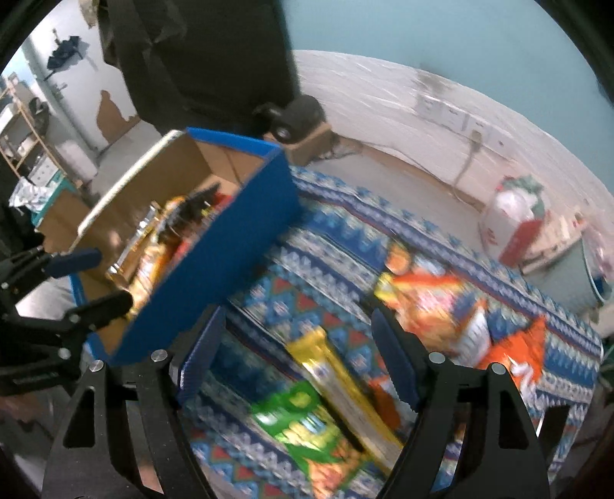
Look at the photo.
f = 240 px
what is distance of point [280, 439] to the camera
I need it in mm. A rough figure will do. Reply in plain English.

Measured from the camera, point [280, 439] is 157 millimetres away.

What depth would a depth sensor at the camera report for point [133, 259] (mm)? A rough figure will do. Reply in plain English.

From the viewpoint of this photo, point [133, 259] is 322 millimetres away.

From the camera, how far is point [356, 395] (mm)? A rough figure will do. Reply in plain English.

Along the camera's viewing axis, point [356, 395] is 188 millimetres out.

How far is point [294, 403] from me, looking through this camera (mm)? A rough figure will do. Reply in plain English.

As far as I can tell, point [294, 403] is 185 millimetres from the camera.

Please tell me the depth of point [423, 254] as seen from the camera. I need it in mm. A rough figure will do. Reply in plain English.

The picture puts point [423, 254] at a depth of 247 millimetres.

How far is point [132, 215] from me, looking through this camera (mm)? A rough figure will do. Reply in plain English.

Point [132, 215] sits 328 millimetres from the camera.

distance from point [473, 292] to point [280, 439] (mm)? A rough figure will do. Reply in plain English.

The Euclidean distance from point [473, 292] to point [280, 439] measures 270 millimetres.

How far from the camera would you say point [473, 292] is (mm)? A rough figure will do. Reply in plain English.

Point [473, 292] sits 231 millimetres from the camera.

